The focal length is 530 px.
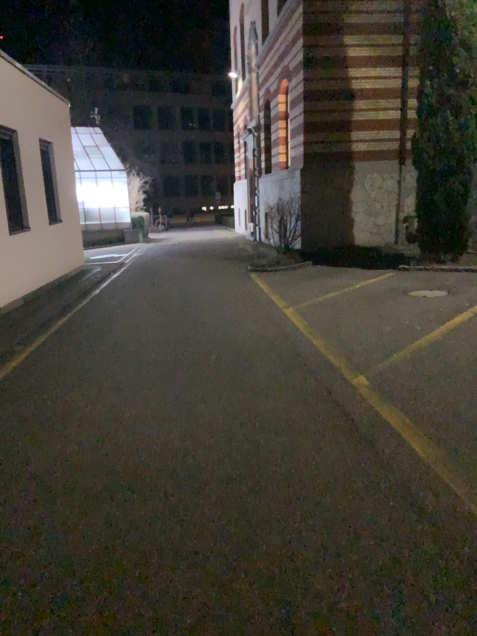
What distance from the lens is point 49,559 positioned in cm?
235

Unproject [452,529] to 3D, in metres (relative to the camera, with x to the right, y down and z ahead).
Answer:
(0.97, 0.99, 2.38)

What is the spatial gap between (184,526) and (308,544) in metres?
0.60

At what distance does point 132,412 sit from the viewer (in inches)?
158

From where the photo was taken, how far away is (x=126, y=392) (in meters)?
4.44

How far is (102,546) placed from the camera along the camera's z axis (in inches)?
95.0

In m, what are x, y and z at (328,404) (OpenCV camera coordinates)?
(0.68, 0.70, 3.93)

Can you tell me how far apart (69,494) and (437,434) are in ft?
7.33

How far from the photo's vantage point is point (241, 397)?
4.20 metres

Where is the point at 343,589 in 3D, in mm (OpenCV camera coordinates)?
(414, 1090, 2062)

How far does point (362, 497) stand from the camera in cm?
269

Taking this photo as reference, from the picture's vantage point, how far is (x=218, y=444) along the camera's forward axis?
3.39 meters

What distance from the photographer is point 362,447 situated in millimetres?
3232

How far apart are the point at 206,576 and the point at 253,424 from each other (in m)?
1.54

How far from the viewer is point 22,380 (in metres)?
4.93

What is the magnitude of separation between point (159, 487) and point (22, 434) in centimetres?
135

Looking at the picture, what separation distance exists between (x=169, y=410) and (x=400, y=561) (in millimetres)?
2201

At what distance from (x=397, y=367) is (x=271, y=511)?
241cm
